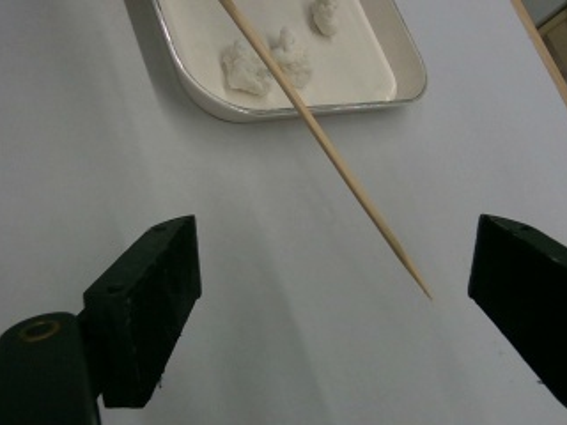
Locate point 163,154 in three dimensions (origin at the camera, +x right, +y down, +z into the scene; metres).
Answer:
(-0.046, -0.022, 0.150)

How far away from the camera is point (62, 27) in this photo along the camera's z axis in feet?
0.488

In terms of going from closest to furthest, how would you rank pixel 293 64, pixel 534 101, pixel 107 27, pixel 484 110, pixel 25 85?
pixel 25 85 → pixel 107 27 → pixel 293 64 → pixel 484 110 → pixel 534 101

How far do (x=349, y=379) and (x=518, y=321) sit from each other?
90mm

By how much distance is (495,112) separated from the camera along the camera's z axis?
28.2cm

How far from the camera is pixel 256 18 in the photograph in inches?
7.64

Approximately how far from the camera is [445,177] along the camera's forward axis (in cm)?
22.7

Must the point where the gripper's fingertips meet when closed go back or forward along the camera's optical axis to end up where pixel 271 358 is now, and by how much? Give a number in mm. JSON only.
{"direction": "forward", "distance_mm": 30}

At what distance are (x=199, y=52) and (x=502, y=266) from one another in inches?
5.83

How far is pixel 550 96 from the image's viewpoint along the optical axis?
34.0cm

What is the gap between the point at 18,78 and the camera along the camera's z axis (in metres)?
0.135

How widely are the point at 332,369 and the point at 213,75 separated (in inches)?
5.27

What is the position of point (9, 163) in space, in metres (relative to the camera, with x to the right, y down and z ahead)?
(-0.087, -0.015, 0.125)

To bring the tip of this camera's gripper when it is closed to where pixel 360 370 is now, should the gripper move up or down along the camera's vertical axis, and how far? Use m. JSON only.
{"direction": "down", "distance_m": 0.057}

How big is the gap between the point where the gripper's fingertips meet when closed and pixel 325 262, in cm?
5.7

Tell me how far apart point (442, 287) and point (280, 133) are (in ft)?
0.372

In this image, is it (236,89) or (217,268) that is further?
(236,89)

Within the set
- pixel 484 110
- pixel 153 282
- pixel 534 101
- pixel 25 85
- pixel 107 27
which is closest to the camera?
pixel 153 282

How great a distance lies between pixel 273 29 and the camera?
0.197 m

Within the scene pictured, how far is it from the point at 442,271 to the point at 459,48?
0.619 ft

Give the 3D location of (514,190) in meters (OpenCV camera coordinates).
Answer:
(0.161, -0.015, 0.259)

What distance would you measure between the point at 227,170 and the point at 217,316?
5.9 centimetres

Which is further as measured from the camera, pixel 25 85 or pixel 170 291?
pixel 25 85

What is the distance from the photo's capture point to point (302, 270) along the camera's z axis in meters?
0.161

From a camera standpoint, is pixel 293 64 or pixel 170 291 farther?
pixel 293 64

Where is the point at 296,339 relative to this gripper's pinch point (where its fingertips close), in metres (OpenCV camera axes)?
(-0.009, 0.041, 0.037)

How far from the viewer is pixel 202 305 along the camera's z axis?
0.137 m
